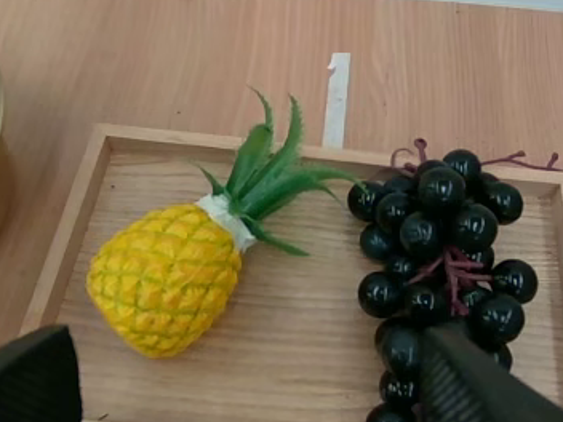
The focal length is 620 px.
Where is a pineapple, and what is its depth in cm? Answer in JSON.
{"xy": [163, 275], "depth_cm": 25.1}
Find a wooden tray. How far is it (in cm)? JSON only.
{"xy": [274, 389], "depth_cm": 28.5}
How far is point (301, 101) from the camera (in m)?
0.385
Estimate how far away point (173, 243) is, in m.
0.257
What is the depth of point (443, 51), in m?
0.410
